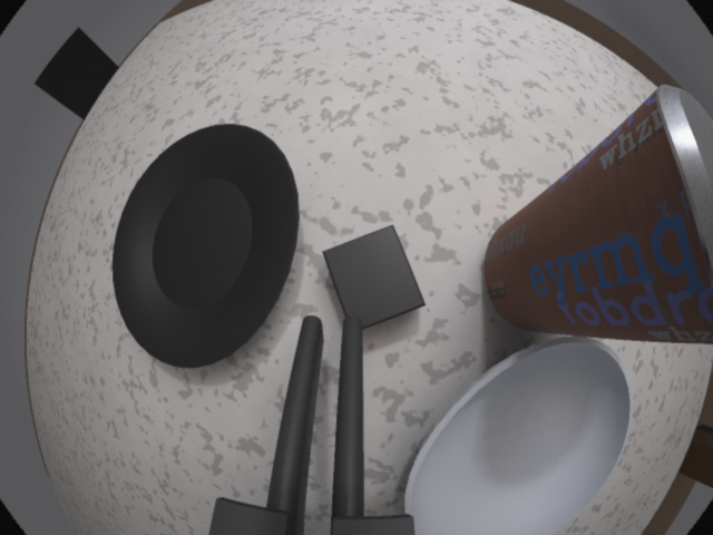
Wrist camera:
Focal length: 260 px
Exercise: find the lateral displacement from the fingertips to the block at (373,278). Reply in plain English. Answer: That's 1.8 centimetres to the right.
Tell me whether the bowl at (525,444) is left or right of the end effector. Reply in plain English. Answer: Right, no doubt.
Compute the lateral displacement of the can at (609,235) from the center of the fingertips. Reply in plain English. Answer: Should be 6.9 centimetres to the right.
